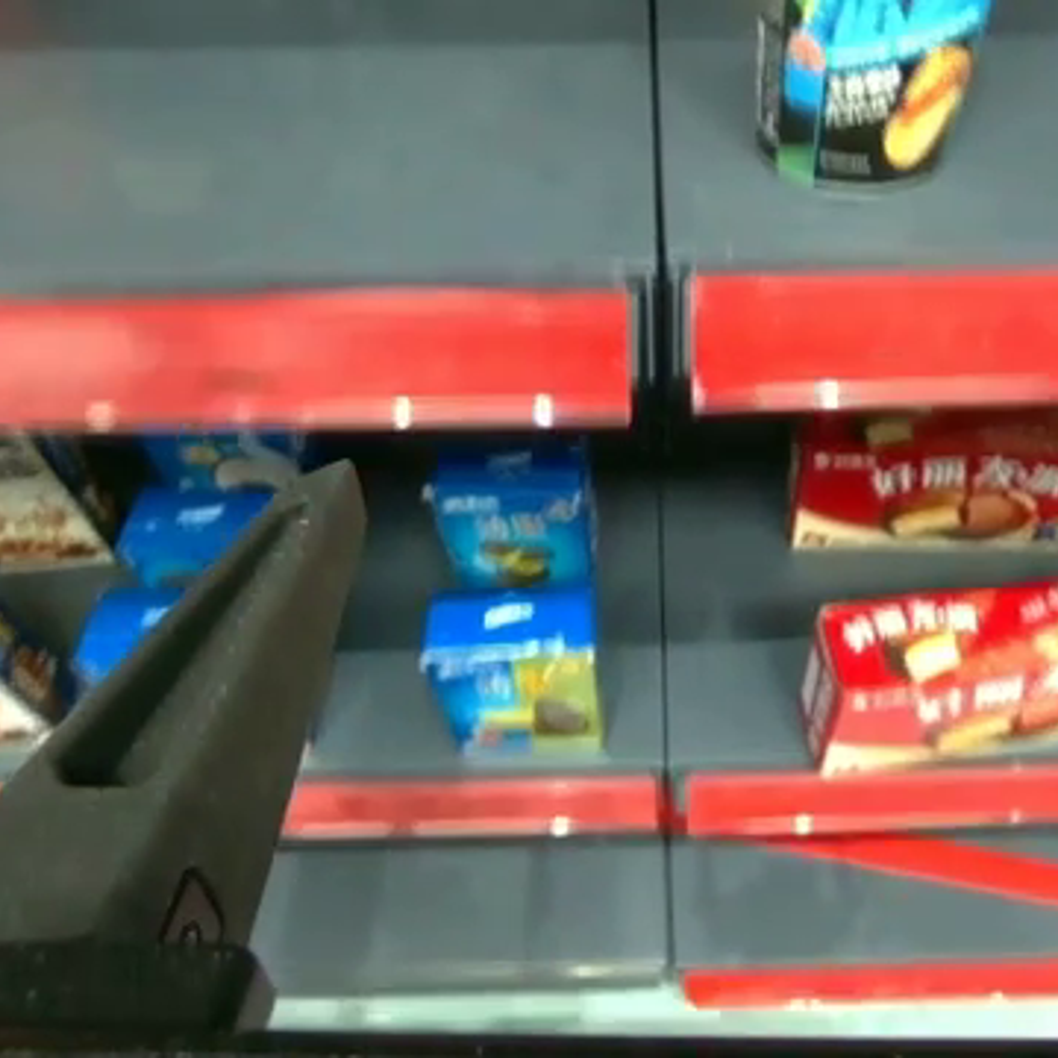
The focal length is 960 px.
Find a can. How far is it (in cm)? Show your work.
Position in the image: (865, 60)
Edge pixels: (759, 92), (962, 92)
Span in the image = 962 - 759 = 203 px
Physical span ~ 6.4 cm
Depth = focal length * physical span / span in the image = 960 * 6.4 / 203 = 30.3 cm
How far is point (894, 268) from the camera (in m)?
0.303
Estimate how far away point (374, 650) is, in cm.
72.3
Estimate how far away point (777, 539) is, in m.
0.777
